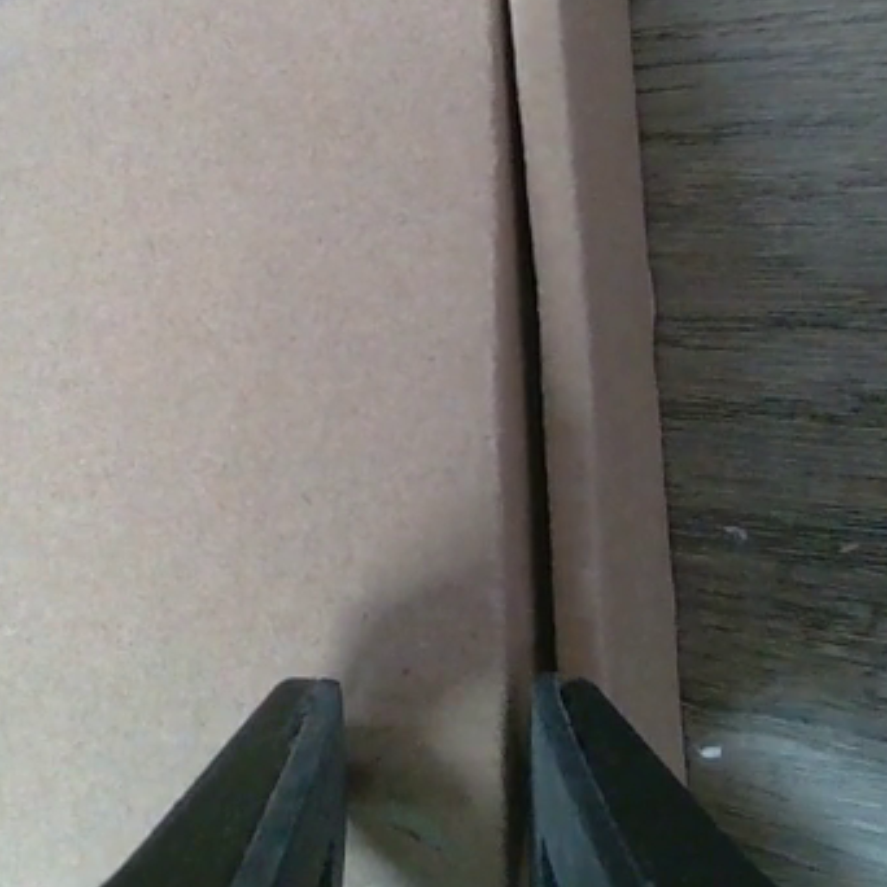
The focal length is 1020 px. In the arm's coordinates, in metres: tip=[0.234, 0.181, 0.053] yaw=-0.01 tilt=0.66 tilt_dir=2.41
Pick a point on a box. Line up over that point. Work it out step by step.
Box: at (149, 341)
Going straight down, the gripper lands at: (434, 738)
Offset right in the image ≈ -0.037 m
Offset up in the image ≈ 0.038 m
Image right, in the arm's axes = (cos(yaw), sin(yaw)) = (cos(-0.01), sin(-0.01)) = (1.000, -0.010)
Image up, in the arm's axes = (-sin(yaw), cos(yaw)) = (0.010, 1.000)
Move = offset right × image right + offset up × image up = -0.037 × (1.000, -0.010) + 0.038 × (0.010, 1.000) = (-0.037, 0.038) m
Target = tip + move = (0.234, 0.181) + (-0.037, 0.038) = (0.197, 0.219) m
Distance to move = √((-0.037)² + 0.038²) = 0.053 m
Lined up to begin with (within 0.02 m)? 0.053 ≥ 0.02, so no
